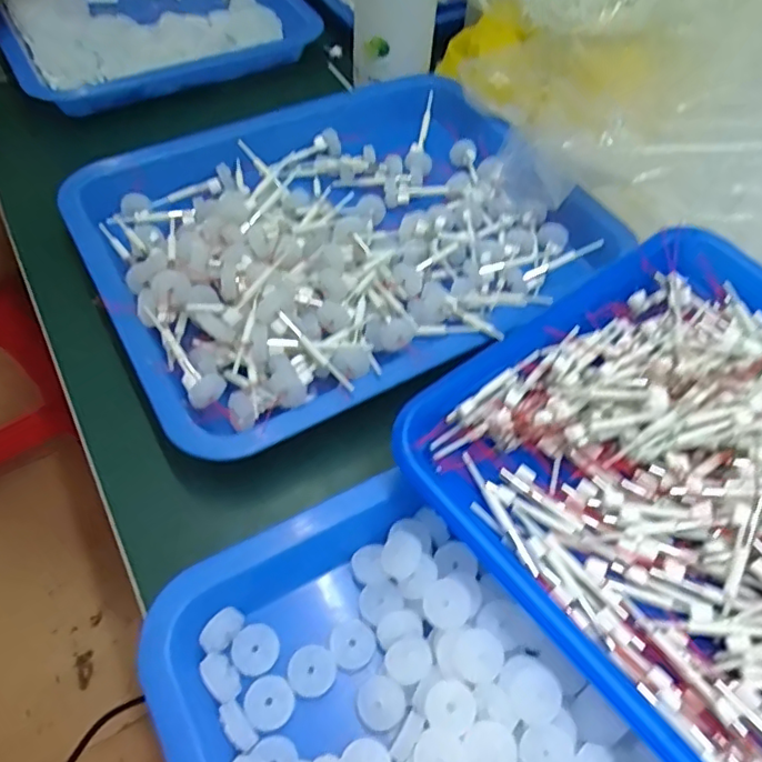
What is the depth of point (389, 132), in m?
0.392
